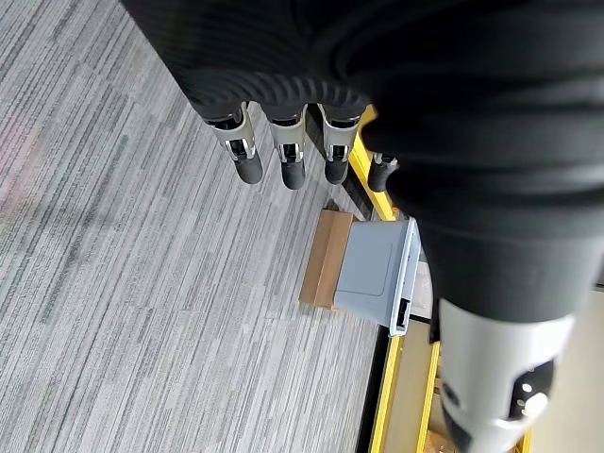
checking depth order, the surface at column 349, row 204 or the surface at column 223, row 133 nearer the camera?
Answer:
the surface at column 223, row 133
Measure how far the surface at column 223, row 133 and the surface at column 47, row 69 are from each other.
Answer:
roughly 451 millimetres
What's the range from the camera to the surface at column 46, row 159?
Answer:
roughly 408 millimetres
